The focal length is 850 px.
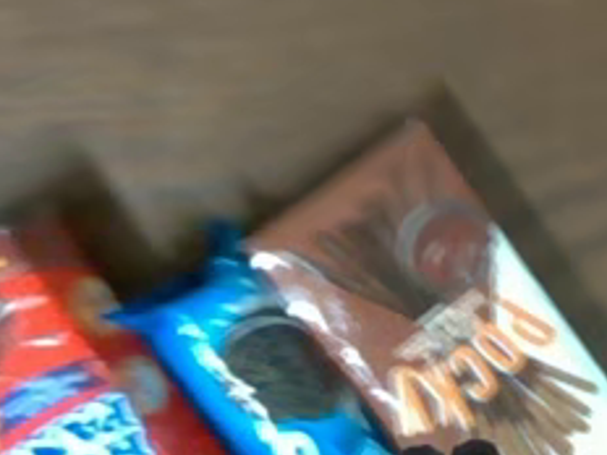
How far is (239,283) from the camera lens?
0.291 m

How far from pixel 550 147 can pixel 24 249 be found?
0.618 feet

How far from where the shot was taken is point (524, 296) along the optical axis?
0.973 ft

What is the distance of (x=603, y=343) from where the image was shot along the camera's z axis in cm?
32.5

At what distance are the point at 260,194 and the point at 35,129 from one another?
8.3cm

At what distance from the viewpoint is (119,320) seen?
0.294 metres

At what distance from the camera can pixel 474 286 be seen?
29.5 centimetres

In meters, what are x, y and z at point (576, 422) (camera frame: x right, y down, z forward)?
(0.099, 0.071, 0.299)

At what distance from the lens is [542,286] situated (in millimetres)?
323

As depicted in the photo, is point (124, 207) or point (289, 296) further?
point (124, 207)

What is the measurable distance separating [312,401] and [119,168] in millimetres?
110

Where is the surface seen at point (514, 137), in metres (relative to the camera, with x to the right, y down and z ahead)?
(0.081, -0.035, 0.318)

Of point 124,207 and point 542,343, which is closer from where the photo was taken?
point 542,343

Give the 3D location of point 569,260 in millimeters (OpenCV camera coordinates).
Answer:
(104, 13, 322)

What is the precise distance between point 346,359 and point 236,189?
0.076 m

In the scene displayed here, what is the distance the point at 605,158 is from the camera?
0.317 metres

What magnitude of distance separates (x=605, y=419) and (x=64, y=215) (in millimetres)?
210

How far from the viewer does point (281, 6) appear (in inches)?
12.38

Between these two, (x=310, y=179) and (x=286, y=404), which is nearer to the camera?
(x=286, y=404)

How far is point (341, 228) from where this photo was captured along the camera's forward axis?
0.972 ft

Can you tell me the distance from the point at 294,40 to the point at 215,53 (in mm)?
29
